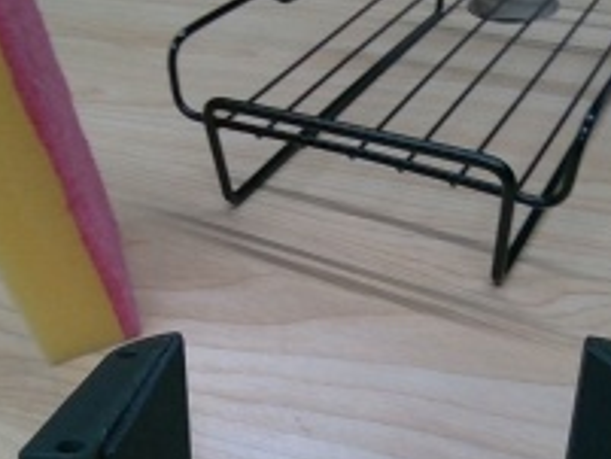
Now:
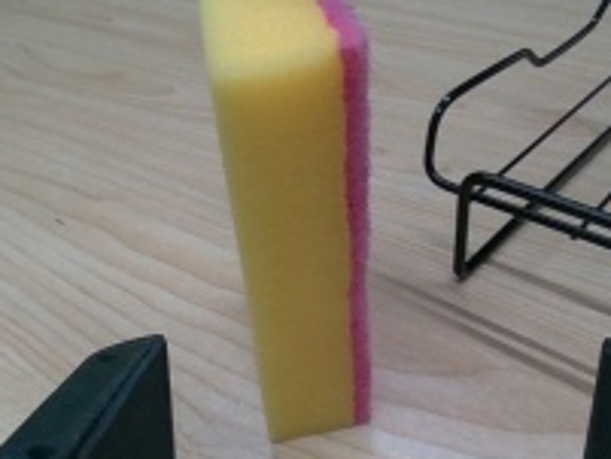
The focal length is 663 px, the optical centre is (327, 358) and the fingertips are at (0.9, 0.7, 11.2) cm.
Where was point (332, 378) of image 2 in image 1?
[86, 296]
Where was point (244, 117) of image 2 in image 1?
out of view
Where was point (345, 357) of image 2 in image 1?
[89, 273]
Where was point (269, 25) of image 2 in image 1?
out of view
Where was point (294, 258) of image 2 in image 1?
[0, 179]
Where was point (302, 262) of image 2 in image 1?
[8, 182]
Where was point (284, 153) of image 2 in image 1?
out of view
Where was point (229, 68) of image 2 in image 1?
out of view
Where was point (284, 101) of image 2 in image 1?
out of view
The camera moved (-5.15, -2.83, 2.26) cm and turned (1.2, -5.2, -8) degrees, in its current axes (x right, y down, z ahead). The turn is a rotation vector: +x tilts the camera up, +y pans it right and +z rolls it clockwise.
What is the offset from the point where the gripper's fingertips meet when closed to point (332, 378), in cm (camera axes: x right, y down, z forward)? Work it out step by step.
In image 1: (86, 296)
Lens distortion: small
Without the rotation = (86, 296) rotated by (-1.2, 5.2, 8) degrees = (162, 284)
Disparity in x = 162 - 332 = -170 px
Pixels from centre = 162 - 327 = -165 px
Depth = (focal length · move right - pixels from centre · move ahead) / disparity = (663 · (-5.15) - (-165) · 2.26) / (-170) = (-3414.45 - (-372.9)) / (-170) = -3041.55 / (-170) = 17.9 cm
Right of the camera = (x - centre x) · depth / focal length = (332 - 327) · 17.9 / 663 = 0.1 cm
Down from the camera = (y - centre y) · depth / focal length = (378 - 358) · 17.9 / 663 = 0.5 cm
Offset = (right, down, depth) - fingertips = (0.1, 0.5, 17.9) - (0.9, 0.7, 11.2) = (-0.8, -0.2, 6.7) cm
Between the fingers? no
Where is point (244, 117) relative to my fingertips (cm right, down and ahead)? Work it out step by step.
In image 1: out of view, so can't triangulate
Estimated depth ≈ 12.2 cm
Right of the camera = (x - centre x) · depth / focal length = (244 - 327) · 12.2 / 663 = -1.5 cm
Down from the camera = (y - centre y) · depth / focal length = (117 - 358) · 12.2 / 663 = -4.4 cm
Offset = (right, down, depth) - fingertips = (-1.5, -4.4, 12.2) - (0.9, 0.7, 11.2) = (-2.4, -5.1, 1.0) cm
Between the fingers? no
